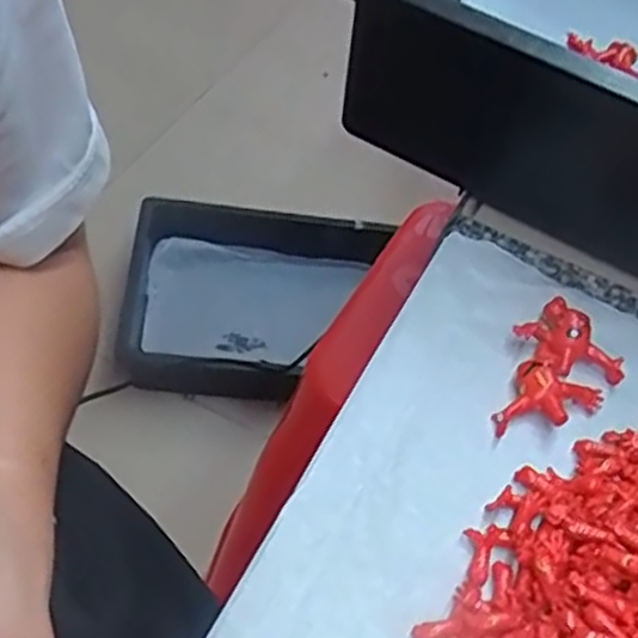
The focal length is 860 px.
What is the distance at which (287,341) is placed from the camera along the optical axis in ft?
4.282

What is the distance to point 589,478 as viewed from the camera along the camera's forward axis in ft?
1.084

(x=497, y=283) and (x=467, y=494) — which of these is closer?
(x=467, y=494)

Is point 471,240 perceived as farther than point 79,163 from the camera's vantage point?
Yes

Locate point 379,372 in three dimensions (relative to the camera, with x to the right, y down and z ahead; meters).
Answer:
(0.026, 0.023, 0.365)

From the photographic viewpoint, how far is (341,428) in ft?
1.112

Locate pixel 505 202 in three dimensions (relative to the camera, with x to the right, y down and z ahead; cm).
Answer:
(9.2, -5.6, 42.6)

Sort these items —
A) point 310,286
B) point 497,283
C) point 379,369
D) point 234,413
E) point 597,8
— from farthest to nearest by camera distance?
point 310,286, point 234,413, point 597,8, point 497,283, point 379,369

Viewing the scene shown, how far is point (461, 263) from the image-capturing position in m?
0.407

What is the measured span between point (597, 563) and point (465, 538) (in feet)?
0.157

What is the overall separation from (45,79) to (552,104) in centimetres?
20.0

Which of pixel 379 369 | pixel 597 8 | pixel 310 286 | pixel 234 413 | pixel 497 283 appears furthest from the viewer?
pixel 310 286

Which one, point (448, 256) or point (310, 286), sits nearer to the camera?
point (448, 256)

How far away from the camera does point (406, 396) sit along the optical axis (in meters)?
0.361

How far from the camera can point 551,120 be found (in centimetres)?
37.4

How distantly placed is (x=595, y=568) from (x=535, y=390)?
8.3cm

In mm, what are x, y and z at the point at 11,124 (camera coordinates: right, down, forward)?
(-105, -66, 304)

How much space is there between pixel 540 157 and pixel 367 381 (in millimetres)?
132

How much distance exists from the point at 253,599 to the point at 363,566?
0.043 metres

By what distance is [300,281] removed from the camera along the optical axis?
1353 millimetres

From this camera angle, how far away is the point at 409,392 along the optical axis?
0.363 m

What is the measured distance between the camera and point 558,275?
1.359ft

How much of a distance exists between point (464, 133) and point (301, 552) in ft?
0.689
